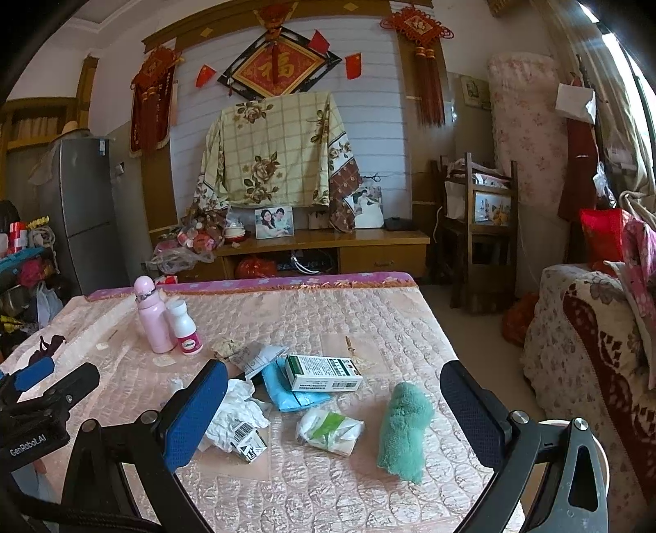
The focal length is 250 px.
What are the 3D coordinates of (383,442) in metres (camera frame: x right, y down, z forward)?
(0.060, 0.169, 0.240)

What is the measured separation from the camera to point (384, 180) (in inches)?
61.30

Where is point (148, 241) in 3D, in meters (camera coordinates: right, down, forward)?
(-1.517, -0.409, 1.696)

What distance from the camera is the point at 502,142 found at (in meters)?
1.114

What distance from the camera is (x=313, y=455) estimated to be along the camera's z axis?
25.8 centimetres

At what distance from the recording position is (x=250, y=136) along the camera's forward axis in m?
1.329

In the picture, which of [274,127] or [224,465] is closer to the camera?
[224,465]

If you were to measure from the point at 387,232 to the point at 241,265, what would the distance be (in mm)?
936

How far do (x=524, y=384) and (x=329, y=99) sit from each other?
1.819 metres

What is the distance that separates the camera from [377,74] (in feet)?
4.058

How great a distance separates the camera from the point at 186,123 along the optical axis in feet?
4.422

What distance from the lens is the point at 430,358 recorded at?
0.405m

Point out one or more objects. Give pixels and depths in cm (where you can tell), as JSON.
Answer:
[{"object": "blue packet", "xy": [283, 390], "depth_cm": 31.9}, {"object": "patterned sofa", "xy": [586, 361]}, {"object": "green-and-white box", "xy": [324, 373], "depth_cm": 33.0}, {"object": "green cloth", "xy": [404, 433], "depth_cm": 23.7}, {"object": "wooden cabinet", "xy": [328, 250], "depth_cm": 154.3}, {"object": "green-white pouch", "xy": [330, 429], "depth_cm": 27.5}]

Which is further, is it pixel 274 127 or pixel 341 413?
pixel 274 127

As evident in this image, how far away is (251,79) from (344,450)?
1994 millimetres

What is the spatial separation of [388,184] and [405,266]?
58.2 centimetres

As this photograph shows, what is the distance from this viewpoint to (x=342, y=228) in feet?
5.027

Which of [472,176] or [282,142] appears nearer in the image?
[472,176]
